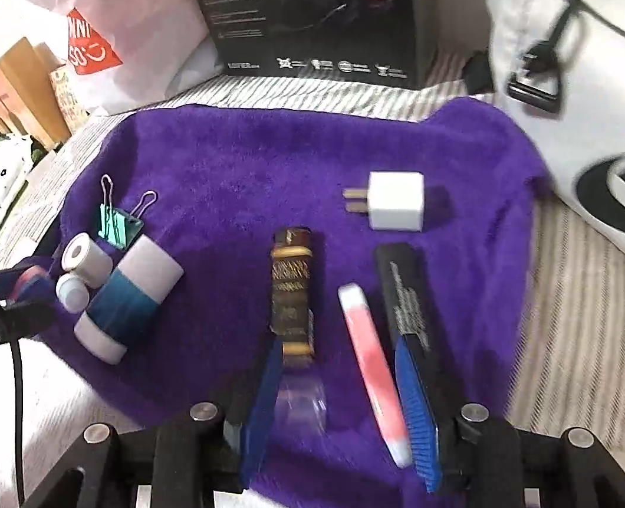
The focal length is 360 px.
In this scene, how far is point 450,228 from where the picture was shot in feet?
0.65

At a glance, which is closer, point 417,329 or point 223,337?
point 417,329

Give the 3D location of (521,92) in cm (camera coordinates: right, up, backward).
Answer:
(10.9, 8.6, -15.5)

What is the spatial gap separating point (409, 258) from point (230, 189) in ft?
0.46

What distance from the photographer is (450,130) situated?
0.645 feet

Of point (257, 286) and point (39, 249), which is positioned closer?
point (257, 286)

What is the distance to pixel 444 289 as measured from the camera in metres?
0.18

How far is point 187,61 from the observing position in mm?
336

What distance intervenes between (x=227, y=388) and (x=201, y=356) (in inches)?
4.54

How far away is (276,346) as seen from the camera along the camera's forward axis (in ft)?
0.37

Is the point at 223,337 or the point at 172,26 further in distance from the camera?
the point at 172,26

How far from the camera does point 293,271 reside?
0.20 meters

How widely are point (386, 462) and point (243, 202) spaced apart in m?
0.18

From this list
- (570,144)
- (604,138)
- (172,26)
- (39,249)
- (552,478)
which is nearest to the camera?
(552,478)

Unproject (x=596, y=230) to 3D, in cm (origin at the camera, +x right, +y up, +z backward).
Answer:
(18.0, 1.4, -17.9)

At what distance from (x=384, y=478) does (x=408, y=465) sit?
13 mm

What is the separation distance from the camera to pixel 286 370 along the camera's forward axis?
179 millimetres

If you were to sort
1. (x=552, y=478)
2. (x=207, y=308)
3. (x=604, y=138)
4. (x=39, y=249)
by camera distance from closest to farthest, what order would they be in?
(x=552, y=478), (x=604, y=138), (x=207, y=308), (x=39, y=249)

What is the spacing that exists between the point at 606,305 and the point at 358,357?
5.78 inches

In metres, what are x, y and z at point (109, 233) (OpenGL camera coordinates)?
(-0.162, 0.016, -0.257)

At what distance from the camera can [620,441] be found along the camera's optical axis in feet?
0.38

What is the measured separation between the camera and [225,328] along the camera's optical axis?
0.20m

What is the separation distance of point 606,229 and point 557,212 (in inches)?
1.50
